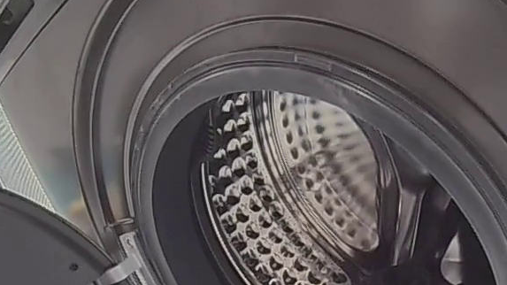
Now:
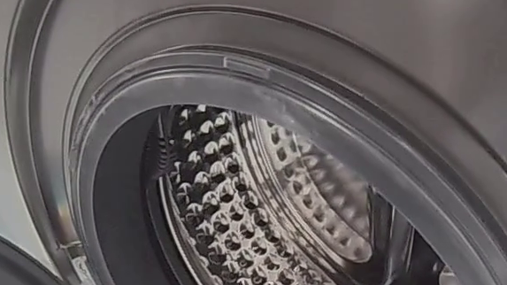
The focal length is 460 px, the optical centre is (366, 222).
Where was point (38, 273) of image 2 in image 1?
[87, 247]
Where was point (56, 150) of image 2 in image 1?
[112, 137]
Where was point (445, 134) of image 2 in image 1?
[459, 110]
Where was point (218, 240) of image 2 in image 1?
[239, 228]
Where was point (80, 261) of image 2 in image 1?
[127, 237]
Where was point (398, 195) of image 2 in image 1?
[426, 156]
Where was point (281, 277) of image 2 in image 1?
[296, 264]
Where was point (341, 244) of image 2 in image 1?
[350, 235]
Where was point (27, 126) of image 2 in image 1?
[94, 112]
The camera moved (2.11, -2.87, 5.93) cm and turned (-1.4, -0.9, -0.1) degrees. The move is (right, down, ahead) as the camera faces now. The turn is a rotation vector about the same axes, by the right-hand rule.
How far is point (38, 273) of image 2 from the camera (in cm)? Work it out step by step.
In image 1: (87, 247)
Lens distortion: too large to triangulate
Estimated depth ~ 32.5 cm
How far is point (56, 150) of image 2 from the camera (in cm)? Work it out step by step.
In image 1: (112, 137)
Lens distortion: too large to triangulate
Estimated depth ~ 26.8 cm
